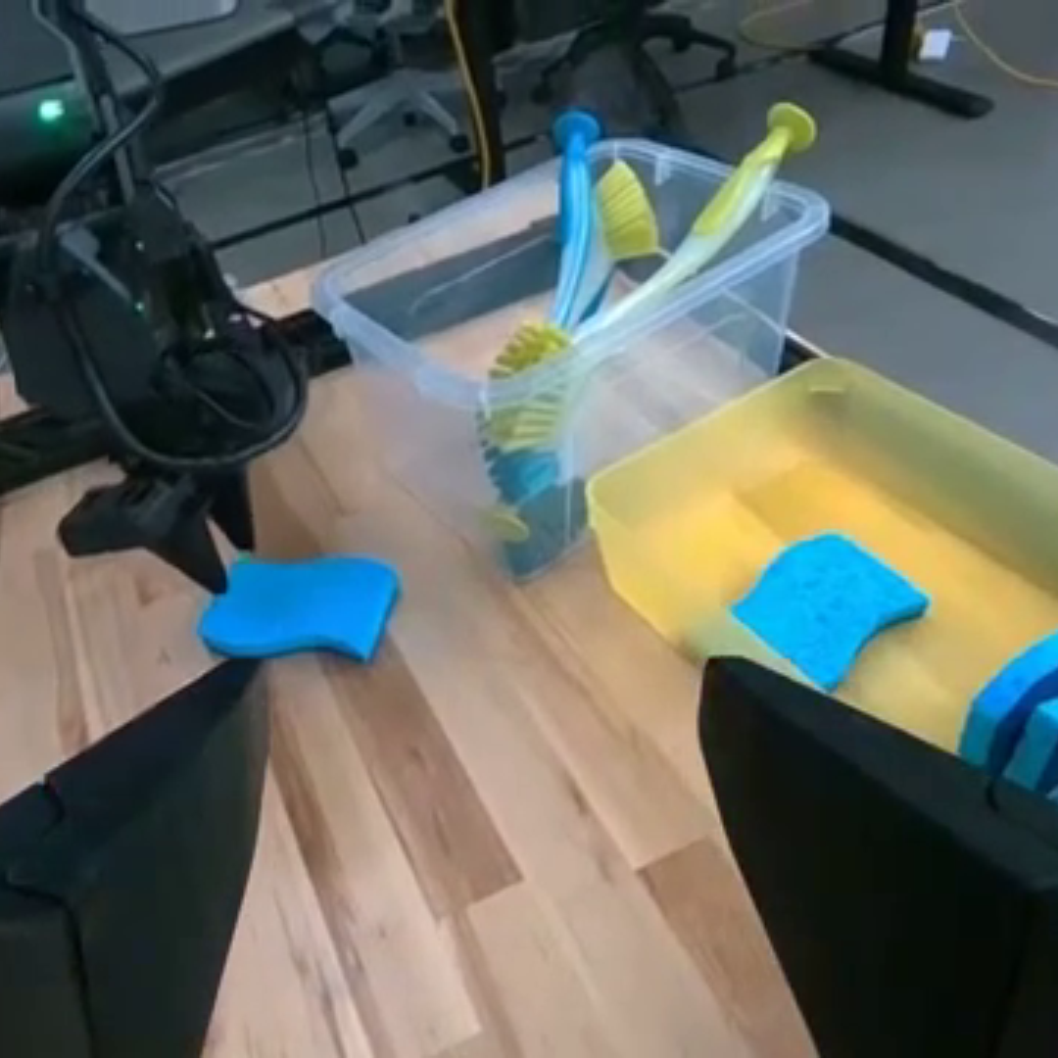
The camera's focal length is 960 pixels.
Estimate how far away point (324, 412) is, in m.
0.724
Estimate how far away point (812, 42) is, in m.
3.287
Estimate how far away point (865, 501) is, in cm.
55.1
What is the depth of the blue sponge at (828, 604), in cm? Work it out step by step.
Actual size: about 6.3 cm
Edges: (775, 558), (868, 639)
Apparent size = sqrt((868 - 775)^2 + (639 - 558)^2) = 123 px
Distance = focal length * actual size / apparent size = 960 * 6.3 / 123 = 49.2 cm
